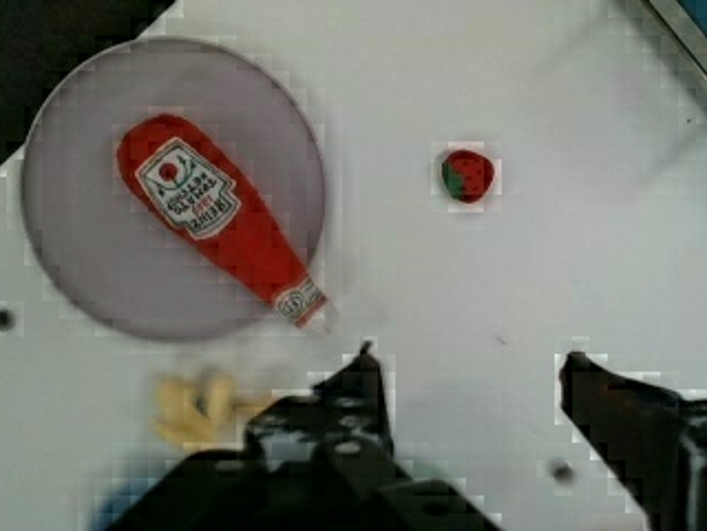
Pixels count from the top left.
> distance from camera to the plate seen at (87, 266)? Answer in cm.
53.9 cm.
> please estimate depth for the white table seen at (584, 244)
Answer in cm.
58.0 cm.
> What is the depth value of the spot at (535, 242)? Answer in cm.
57.9 cm.
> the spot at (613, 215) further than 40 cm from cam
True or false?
True.
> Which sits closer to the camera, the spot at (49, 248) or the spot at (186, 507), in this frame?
The spot at (186, 507).
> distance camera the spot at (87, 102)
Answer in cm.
53.4 cm.
